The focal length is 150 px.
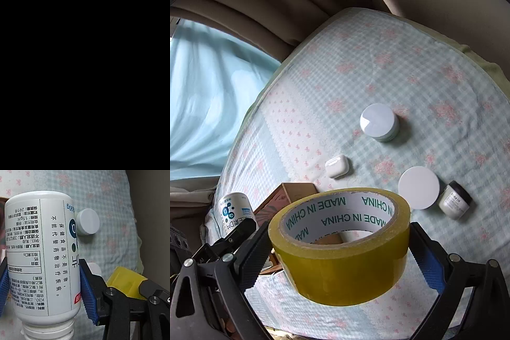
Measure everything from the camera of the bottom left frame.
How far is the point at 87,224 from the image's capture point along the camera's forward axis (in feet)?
1.286

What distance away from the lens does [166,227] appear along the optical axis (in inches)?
26.42

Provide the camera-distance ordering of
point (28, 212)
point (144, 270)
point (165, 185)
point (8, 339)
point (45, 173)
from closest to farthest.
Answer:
point (28, 212) < point (8, 339) < point (45, 173) < point (165, 185) < point (144, 270)

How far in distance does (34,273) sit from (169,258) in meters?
0.738

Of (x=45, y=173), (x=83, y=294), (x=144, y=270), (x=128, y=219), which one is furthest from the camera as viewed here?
(x=144, y=270)

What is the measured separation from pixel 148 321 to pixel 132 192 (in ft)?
2.777

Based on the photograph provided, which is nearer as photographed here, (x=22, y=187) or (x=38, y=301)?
(x=38, y=301)

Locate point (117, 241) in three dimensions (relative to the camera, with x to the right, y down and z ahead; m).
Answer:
(0.111, -0.041, 0.519)

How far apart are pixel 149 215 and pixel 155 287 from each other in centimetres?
67.4

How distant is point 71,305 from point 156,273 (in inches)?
29.41

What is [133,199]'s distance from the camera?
31.27 inches

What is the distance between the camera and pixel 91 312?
8.4 cm

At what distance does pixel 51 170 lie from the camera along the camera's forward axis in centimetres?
36.6

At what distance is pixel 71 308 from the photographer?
0.095 m

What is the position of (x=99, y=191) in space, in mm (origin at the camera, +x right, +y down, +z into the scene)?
(55, -202, 477)

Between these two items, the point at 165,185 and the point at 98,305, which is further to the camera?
the point at 165,185

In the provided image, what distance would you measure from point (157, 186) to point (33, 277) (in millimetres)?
791

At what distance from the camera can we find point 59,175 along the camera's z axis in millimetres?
382

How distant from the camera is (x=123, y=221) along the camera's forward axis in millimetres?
548

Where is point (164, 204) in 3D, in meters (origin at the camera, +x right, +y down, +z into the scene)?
(0.406, -0.219, 0.660)

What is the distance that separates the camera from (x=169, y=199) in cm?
63.3

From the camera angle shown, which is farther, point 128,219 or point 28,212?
point 128,219

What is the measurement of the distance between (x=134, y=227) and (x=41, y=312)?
55.3 centimetres
